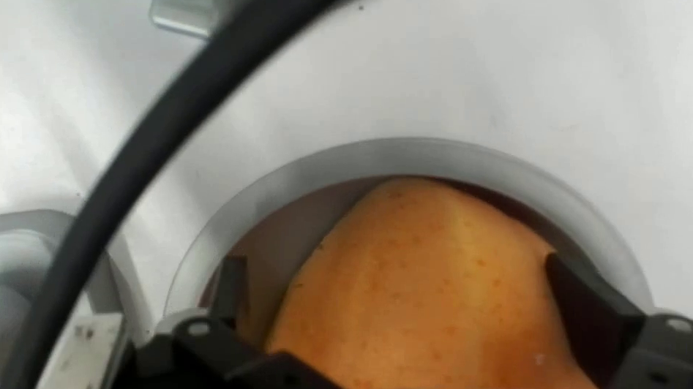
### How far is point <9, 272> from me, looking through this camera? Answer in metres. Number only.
0.155

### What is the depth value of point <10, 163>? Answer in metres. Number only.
0.161

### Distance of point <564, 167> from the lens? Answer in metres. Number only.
0.161

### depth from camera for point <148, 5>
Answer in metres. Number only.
0.149

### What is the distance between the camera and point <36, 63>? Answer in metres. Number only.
0.153

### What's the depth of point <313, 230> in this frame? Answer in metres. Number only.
0.163

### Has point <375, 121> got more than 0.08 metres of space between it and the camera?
Yes.

